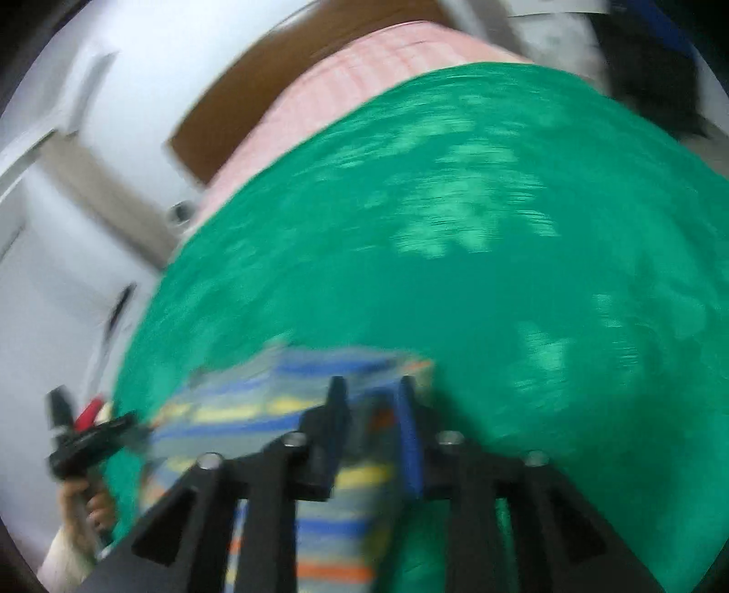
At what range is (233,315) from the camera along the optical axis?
0.956 feet

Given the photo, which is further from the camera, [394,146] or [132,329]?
[132,329]

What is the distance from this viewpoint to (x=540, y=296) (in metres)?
0.11

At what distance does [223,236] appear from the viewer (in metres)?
0.54

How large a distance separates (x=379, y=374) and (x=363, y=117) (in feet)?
1.74

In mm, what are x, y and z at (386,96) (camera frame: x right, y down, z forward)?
(43, -485, 496)

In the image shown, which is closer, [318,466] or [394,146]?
[318,466]

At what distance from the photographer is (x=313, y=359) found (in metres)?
0.17

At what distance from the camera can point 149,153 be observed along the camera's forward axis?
1.37m

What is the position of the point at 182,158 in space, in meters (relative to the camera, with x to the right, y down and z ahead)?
(-1.230, -1.025, 1.367)

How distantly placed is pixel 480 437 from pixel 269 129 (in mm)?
1408

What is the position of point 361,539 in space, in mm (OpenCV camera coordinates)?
(-2, 98, 92)

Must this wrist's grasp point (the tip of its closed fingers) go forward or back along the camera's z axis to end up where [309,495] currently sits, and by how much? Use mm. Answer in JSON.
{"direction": "back", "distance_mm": 62}

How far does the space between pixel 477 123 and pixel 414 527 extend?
31.8 centimetres

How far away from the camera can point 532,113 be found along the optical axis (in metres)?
0.18

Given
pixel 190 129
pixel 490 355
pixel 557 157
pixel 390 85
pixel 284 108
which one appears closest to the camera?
pixel 490 355

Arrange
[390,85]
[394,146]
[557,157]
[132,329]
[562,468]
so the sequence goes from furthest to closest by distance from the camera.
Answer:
1. [132,329]
2. [390,85]
3. [394,146]
4. [557,157]
5. [562,468]

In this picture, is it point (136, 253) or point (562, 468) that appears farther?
point (136, 253)

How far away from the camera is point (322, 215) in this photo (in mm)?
291

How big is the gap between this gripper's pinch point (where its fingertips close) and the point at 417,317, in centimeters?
4.6

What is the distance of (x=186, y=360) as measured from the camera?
0.32 metres

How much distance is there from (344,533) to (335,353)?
0.336 ft

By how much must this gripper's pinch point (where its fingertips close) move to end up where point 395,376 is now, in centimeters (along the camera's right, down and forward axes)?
(1.3, -0.5, 0.5)

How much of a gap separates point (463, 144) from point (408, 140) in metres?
0.09

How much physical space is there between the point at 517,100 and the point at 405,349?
0.959 feet

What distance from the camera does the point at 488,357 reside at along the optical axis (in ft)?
0.37

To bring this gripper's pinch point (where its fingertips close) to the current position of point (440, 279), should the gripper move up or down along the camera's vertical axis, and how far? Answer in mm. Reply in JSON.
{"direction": "up", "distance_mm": 54}
